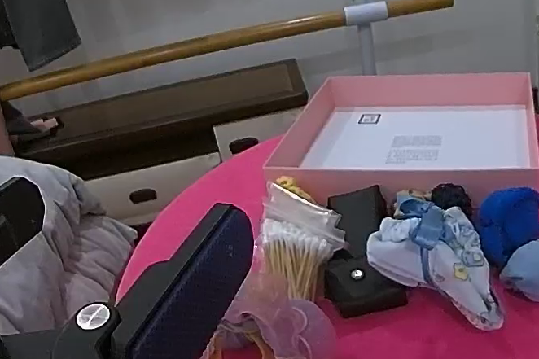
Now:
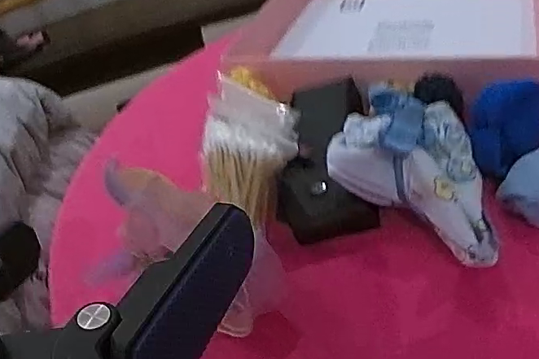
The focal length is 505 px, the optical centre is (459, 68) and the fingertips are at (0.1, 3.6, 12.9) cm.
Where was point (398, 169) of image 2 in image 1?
[425, 258]
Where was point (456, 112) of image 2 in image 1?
[466, 214]
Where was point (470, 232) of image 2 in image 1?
[481, 303]
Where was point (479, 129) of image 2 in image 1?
[485, 227]
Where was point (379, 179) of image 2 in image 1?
[408, 266]
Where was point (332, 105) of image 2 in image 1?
[363, 208]
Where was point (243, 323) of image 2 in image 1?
out of view
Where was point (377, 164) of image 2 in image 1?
[407, 255]
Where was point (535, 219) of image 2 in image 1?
[531, 294]
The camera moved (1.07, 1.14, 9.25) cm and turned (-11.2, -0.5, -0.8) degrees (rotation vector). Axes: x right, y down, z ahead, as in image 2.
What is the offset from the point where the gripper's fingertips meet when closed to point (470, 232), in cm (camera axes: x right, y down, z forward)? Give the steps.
In image 1: (481, 303)
Lens distortion: too large to triangulate
Depth by eye ≈ 26.2 cm
Right of the camera ≈ 0.6 cm
Down from the camera ≈ 8.8 cm
From the fingertips = (right, down, depth) − fingertips = (0.6, 8.8, 26.2) − (0.1, 3.6, 12.9) = (0.5, 5.2, 13.3) cm
Would closing now pinch that exact spot? no
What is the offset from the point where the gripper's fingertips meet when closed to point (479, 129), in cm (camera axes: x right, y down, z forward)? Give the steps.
In image 1: (485, 227)
Lens distortion: small
Without the rotation = (485, 227) rotated by (11.2, 0.5, 0.8) degrees = (487, 124)
Parallax in x = 487 − 479 = 8 px, too small to triangulate
Depth by eye ≈ 34.1 cm
Right of the camera = (x − centre x) × depth ÷ focal length = (479 − 459) × 34.1 ÷ 505 = 1.4 cm
Down from the camera = (y − centre y) × depth ÷ focal length = (129 − 68) × 34.1 ÷ 505 = 4.1 cm
From the fingertips = (right, down, depth) − fingertips = (1.4, 4.1, 34.1) − (0.1, 3.6, 12.9) = (1.3, 0.5, 21.2) cm
Would closing now pinch that exact spot? no
